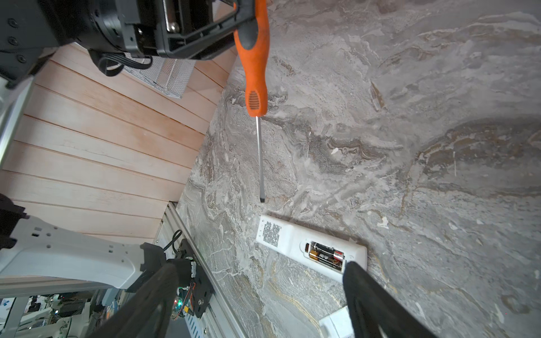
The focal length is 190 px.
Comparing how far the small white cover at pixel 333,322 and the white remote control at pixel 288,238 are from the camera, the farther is the white remote control.
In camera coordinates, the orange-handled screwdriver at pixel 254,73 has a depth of 0.17 meters.
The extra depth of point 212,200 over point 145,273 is 0.16 meters.
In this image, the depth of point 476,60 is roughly 0.21 meters.
